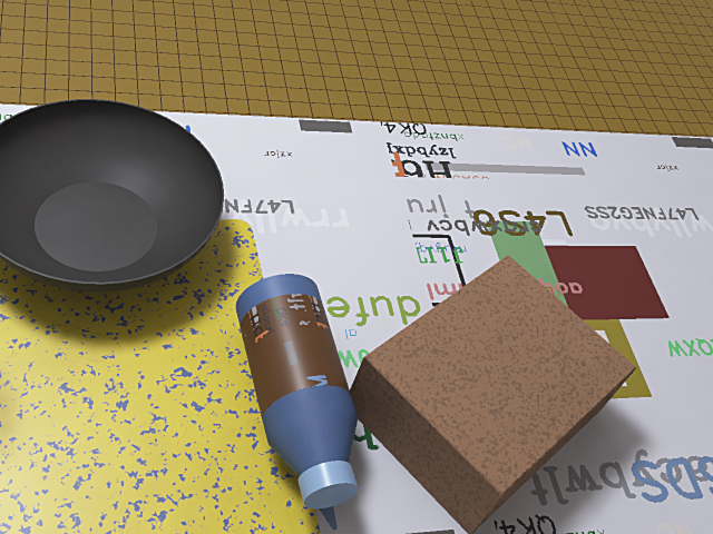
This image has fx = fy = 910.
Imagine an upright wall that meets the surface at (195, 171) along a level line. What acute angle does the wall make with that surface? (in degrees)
39

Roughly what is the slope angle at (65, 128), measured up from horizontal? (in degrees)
50

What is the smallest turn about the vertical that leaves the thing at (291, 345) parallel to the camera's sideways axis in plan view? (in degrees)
74

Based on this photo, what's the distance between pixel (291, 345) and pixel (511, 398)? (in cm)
13

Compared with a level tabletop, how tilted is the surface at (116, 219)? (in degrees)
0

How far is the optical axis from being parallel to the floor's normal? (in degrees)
41

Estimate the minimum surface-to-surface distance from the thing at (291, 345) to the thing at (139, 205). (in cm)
4

